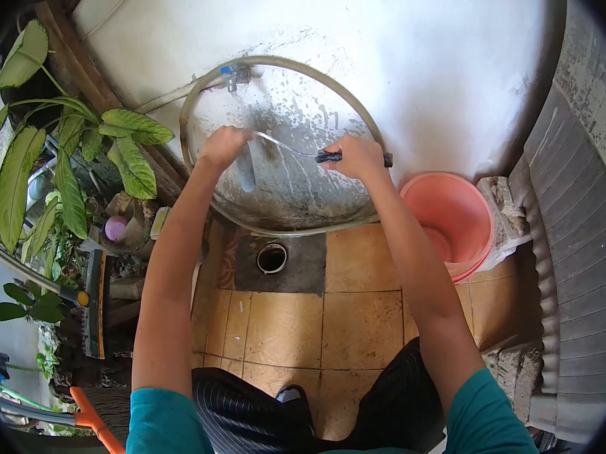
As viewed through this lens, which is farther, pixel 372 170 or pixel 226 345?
pixel 226 345

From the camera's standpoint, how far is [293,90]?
0.422 m

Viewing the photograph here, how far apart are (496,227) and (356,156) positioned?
0.467 m

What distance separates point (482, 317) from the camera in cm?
55.9

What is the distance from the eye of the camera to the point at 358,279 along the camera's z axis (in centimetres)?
72.6

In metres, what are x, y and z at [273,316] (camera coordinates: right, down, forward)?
(-0.098, 0.296, 0.727)

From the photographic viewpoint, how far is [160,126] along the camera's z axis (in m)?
0.398

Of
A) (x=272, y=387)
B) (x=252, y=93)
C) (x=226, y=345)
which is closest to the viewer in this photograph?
(x=252, y=93)

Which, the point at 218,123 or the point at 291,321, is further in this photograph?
the point at 291,321

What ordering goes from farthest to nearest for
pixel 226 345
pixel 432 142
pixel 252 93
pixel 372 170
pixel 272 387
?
pixel 226 345 → pixel 272 387 → pixel 432 142 → pixel 252 93 → pixel 372 170

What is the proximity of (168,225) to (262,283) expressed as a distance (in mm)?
568

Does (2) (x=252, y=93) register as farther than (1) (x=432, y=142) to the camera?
No

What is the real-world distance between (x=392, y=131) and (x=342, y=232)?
0.424 metres

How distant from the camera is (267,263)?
0.873 m

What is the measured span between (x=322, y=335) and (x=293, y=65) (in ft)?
2.320

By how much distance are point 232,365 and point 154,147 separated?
2.357 feet

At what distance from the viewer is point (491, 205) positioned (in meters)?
0.475

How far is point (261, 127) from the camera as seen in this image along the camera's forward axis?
0.510 m

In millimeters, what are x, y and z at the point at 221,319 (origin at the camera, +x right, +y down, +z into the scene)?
(-289, 328, 749)

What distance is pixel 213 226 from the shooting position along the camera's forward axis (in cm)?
84.3

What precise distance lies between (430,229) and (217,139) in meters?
0.726

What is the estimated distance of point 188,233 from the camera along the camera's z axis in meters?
0.277

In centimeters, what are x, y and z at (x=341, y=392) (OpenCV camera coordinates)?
(11.4, 48.9, 55.6)
